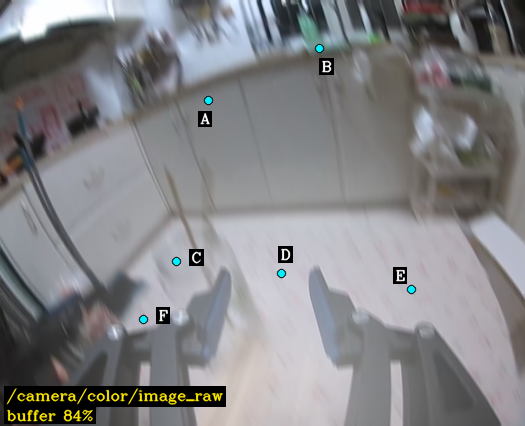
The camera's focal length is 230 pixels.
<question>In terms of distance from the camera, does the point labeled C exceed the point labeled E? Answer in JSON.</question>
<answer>{"answer": true}</answer>
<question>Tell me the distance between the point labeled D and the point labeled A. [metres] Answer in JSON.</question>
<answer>{"answer_m": 0.976}</answer>
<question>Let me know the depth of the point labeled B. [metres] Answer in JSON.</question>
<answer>{"answer_m": 0.708}</answer>
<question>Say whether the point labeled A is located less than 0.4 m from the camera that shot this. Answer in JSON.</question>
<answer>{"answer": false}</answer>
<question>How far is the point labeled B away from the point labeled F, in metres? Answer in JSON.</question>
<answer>{"answer_m": 1.011}</answer>
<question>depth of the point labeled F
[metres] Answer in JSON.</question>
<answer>{"answer_m": 0.277}</answer>
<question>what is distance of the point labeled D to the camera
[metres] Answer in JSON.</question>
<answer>{"answer_m": 0.305}</answer>
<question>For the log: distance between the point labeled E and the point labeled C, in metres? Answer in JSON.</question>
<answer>{"answer_m": 0.372}</answer>
